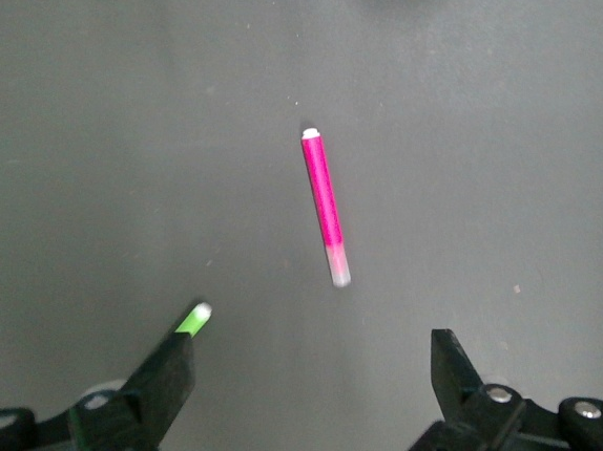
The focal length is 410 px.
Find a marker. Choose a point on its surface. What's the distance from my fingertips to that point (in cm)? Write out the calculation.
Where the fingertips would meet: pixel (313, 357), depth ≈ 16.4 cm
Marker: pixel (311, 141), depth ≈ 32.9 cm
Ahead = object depth - fingertip depth = 32.9 - 16.4 = 16.5 cm
Right of the fingertips ≈ -1.2 cm
Down from the fingertips ≈ -11.3 cm
Total distance = √(ahead² + right² + down²) = √(16.5² + (-1.2)² + (-11.3)²) = 20.0 cm
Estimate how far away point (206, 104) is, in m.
0.34
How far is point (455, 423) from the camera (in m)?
0.09
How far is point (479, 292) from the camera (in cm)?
35.3
